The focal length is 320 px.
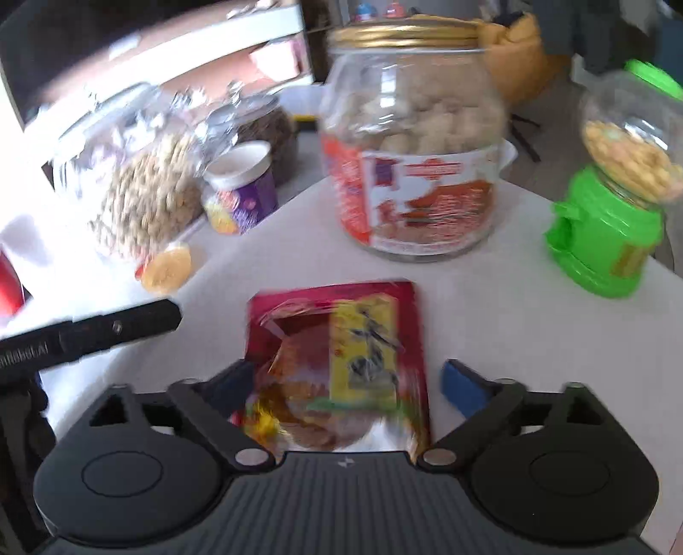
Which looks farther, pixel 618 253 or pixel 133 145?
pixel 133 145

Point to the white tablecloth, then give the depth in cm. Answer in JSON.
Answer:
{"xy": [470, 290], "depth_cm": 18.0}

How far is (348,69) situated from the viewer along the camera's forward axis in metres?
0.141

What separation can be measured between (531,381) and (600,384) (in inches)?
1.81

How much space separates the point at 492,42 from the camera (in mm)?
827

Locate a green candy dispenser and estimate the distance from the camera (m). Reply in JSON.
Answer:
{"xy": [611, 214], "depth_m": 0.134}

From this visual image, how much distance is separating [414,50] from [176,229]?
1.435 ft

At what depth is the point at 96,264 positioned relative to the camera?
0.456 meters

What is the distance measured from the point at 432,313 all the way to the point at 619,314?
5.17 inches

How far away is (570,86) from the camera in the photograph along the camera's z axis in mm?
1977

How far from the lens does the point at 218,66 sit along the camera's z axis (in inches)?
54.65

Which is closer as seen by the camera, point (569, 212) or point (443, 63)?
point (443, 63)

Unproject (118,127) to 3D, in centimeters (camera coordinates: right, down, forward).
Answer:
(-33.6, -23.9, 33.9)

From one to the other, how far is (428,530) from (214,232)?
481 mm

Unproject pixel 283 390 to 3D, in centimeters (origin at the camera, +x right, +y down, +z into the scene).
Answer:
(-2.5, 4.1, 12.2)

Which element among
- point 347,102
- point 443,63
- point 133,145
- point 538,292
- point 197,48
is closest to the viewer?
point 443,63

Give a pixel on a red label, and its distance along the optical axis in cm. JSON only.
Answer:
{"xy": [414, 171], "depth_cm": 15.0}

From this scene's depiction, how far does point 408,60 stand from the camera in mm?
124

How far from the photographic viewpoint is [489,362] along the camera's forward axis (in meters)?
0.151

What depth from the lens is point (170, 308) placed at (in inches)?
5.77
